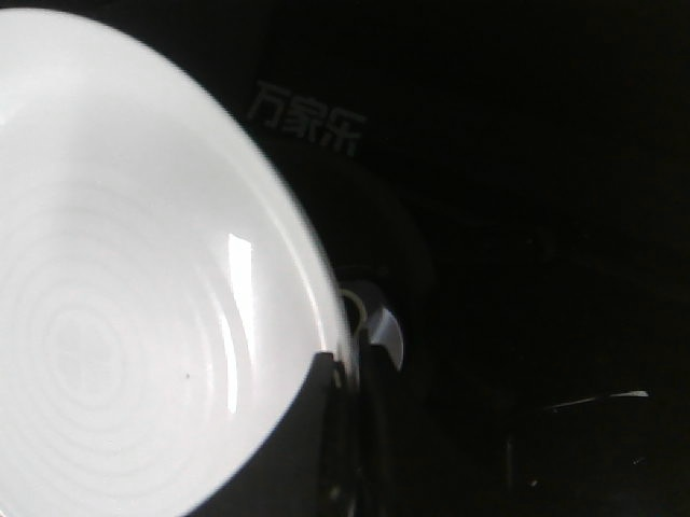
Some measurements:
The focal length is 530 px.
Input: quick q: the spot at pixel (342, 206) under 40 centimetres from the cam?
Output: Yes.
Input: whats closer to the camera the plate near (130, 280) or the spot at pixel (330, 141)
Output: plate near (130, 280)
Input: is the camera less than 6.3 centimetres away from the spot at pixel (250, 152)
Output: No.
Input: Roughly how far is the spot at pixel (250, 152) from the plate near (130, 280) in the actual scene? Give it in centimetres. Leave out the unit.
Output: 4.7
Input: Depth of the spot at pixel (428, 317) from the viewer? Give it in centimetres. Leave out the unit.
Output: 18.4
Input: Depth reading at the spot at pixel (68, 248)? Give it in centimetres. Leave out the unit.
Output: 13.9
